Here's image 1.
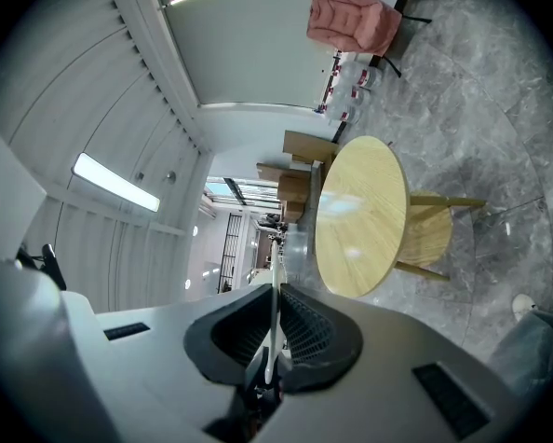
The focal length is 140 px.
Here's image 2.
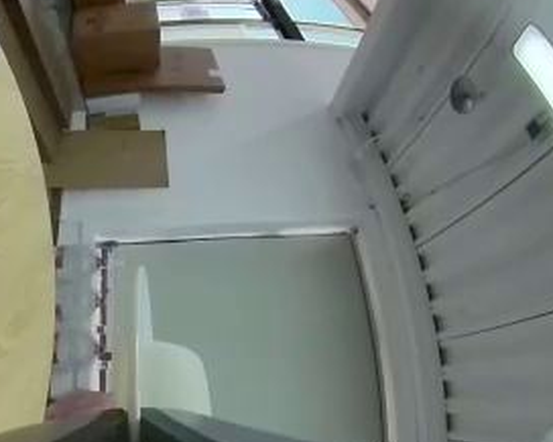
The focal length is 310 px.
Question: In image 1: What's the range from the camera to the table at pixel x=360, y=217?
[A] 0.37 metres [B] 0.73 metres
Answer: [A]

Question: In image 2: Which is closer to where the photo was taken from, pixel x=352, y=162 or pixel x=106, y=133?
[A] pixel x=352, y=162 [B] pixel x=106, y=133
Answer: [B]

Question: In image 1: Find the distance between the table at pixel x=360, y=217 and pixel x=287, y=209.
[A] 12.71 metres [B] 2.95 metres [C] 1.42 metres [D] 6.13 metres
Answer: [B]

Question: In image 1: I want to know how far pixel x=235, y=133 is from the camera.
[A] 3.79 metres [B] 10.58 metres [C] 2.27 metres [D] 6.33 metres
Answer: [C]

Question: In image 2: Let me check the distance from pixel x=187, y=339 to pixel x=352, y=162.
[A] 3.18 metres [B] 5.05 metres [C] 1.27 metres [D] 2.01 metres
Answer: [D]

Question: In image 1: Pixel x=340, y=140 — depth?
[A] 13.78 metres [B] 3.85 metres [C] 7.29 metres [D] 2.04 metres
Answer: [D]

